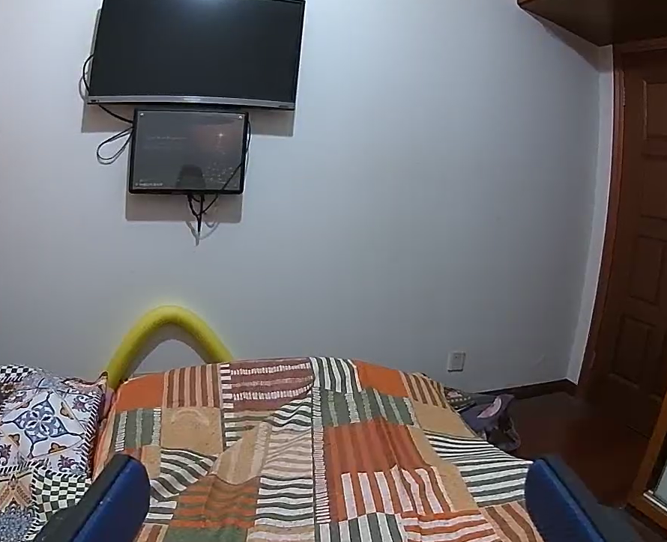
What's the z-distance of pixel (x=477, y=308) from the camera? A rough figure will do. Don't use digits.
Two hundred three centimetres.
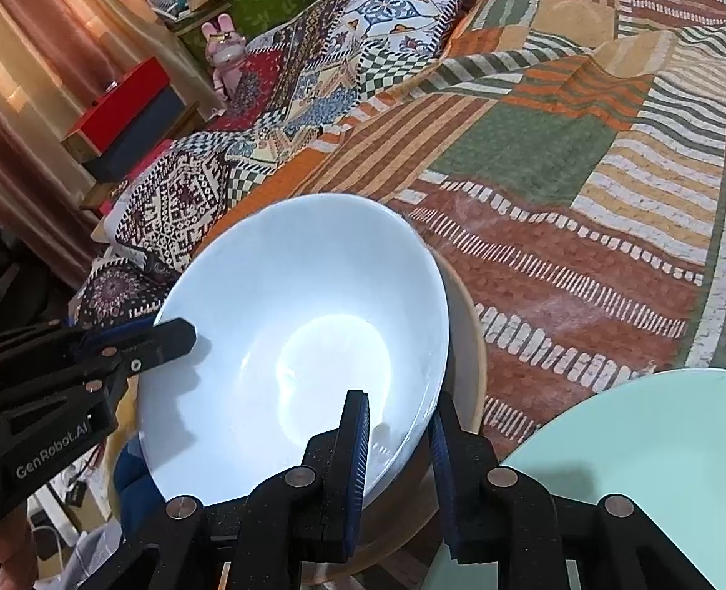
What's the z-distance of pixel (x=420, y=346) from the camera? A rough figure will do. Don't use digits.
Fourteen centimetres.
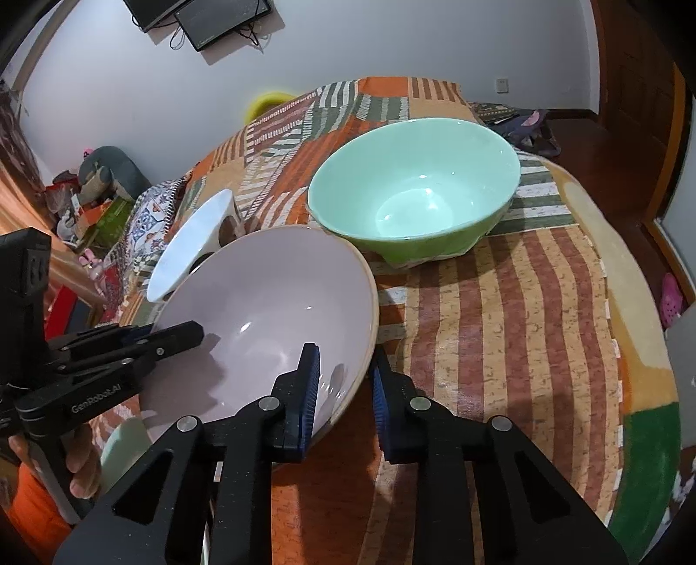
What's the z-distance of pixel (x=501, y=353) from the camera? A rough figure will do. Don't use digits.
Eleven centimetres.
